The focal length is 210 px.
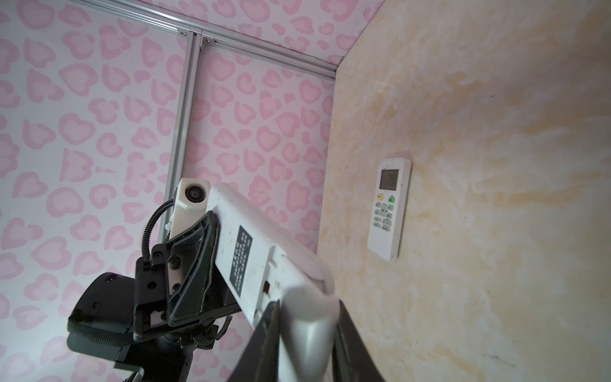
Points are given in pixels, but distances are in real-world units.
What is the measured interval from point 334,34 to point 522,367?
63.8cm

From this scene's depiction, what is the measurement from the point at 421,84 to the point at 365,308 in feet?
1.05

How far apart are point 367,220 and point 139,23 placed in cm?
73.0

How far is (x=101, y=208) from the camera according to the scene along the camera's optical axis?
537 mm

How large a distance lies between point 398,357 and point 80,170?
0.76 meters

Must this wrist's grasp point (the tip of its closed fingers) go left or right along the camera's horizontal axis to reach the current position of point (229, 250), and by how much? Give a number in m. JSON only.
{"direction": "left", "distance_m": 0.048}

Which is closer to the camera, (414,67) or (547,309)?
(547,309)

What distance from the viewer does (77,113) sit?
0.53 metres

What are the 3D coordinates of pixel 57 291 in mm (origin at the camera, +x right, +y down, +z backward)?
(-592, 223, -512)

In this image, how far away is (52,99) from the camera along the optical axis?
513 mm

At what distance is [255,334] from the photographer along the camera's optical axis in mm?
74

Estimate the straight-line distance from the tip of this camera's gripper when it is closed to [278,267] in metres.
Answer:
0.02

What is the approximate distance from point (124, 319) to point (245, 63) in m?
0.63

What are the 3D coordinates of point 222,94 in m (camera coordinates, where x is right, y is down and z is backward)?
(-0.231, -0.260, -0.611)

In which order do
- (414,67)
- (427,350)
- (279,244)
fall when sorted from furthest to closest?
(414,67), (427,350), (279,244)

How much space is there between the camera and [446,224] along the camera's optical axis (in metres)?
0.22

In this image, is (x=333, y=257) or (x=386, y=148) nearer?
(x=386, y=148)

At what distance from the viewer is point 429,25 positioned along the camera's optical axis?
284 millimetres

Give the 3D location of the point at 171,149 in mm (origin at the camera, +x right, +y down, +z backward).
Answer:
(-337, -101, -544)

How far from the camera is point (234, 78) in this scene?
0.62m

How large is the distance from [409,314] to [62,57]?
87.7 cm

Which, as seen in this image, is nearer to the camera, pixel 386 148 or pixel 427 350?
pixel 427 350

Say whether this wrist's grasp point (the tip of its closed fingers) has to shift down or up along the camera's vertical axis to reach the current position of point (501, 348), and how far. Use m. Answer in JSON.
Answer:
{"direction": "down", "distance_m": 0.063}

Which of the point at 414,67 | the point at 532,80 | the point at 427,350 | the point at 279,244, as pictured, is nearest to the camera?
the point at 279,244

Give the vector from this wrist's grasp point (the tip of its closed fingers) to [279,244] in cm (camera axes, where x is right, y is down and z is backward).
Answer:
(-1.1, -2.6, -1.2)

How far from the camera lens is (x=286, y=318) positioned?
3.36 inches

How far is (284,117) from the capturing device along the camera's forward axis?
2.150 ft
